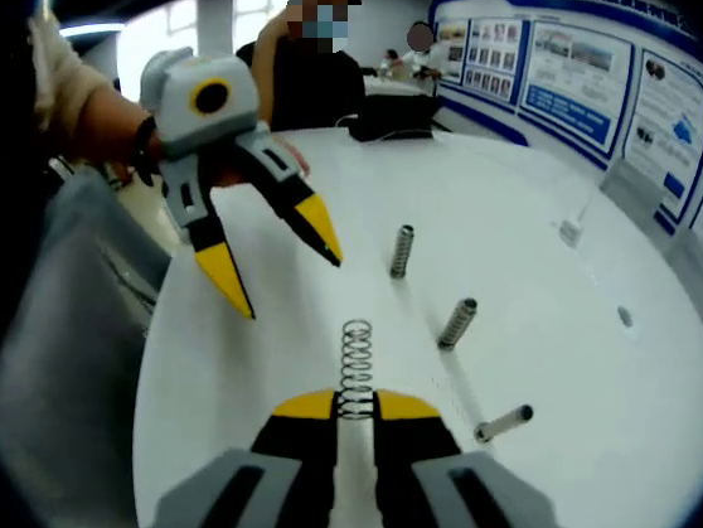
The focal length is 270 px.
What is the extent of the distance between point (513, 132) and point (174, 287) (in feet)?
10.05

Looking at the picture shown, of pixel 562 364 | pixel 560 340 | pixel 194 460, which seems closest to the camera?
pixel 194 460

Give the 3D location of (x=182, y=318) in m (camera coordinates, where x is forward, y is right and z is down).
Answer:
(0.212, -0.162, 0.051)

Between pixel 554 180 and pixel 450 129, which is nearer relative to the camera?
pixel 554 180

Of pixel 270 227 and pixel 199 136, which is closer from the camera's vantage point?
pixel 199 136

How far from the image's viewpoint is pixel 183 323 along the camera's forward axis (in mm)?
208

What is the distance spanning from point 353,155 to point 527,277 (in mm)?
389

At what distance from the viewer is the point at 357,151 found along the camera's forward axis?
1.699ft

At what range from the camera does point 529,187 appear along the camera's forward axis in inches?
18.83

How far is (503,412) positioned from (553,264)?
24.2cm

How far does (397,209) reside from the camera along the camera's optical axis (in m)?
0.36

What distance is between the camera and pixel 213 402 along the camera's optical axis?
0.526 feet

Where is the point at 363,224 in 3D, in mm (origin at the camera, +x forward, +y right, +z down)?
(326, 15, -48)

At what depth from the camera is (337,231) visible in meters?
0.32

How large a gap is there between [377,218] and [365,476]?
28.6 centimetres

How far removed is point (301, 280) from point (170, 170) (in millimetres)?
157

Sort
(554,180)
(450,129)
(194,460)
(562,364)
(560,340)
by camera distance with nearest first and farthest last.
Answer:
(194,460) → (562,364) → (560,340) → (554,180) → (450,129)

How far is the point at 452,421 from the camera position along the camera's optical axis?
0.526 ft

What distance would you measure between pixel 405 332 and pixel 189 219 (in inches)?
7.32

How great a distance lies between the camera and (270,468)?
47 mm

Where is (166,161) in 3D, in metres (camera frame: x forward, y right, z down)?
(0.146, -0.133, -0.073)

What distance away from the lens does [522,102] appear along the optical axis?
1895 mm

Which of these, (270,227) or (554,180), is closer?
(270,227)
